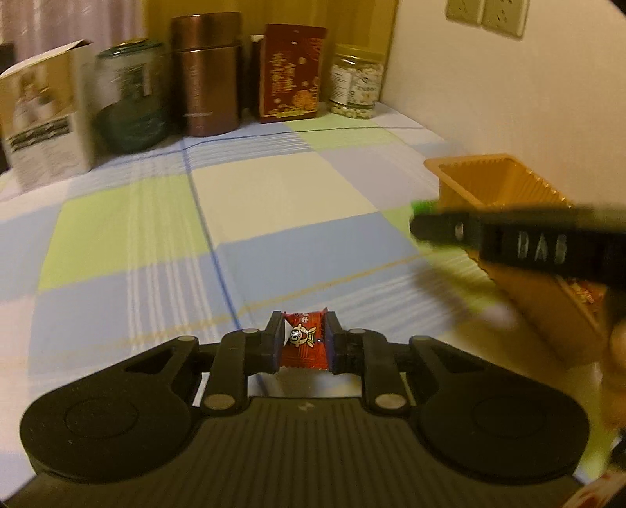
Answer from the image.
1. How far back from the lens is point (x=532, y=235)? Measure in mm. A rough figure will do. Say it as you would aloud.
Ninety millimetres.
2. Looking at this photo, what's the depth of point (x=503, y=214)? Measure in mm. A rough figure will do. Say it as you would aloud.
One hundred three millimetres.
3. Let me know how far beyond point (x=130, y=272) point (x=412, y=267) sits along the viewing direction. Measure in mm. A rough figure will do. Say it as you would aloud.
Thirty-two millimetres.
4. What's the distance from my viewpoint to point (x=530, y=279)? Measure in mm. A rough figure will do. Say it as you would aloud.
One hundred eighty-six millimetres.
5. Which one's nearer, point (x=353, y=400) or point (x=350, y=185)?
Point (x=353, y=400).
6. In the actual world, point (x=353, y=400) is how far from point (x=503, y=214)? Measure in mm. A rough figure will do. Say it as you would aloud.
Ninety-eight millimetres.
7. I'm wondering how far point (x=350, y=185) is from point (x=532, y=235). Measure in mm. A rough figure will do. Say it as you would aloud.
Two hundred fifty-four millimetres.
